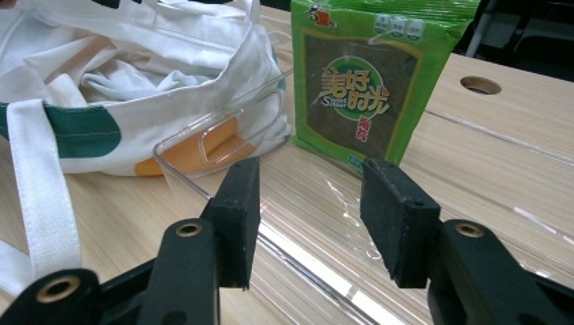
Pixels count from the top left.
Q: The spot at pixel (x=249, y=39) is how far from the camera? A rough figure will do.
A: Maybe 0.23 metres.
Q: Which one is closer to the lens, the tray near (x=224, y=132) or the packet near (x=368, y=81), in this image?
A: It's the packet.
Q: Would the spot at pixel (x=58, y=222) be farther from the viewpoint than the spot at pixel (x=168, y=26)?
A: no
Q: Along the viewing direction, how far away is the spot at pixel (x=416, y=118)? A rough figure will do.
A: Estimated at 0.19 metres.
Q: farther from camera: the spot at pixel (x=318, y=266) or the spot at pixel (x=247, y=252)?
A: the spot at pixel (x=318, y=266)
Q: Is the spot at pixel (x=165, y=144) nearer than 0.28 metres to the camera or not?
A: yes
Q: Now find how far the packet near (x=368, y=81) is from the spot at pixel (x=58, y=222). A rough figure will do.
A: Approximately 0.22 metres.
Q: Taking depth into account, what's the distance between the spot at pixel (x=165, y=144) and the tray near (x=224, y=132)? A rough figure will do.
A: Around 0.05 metres, point to point.
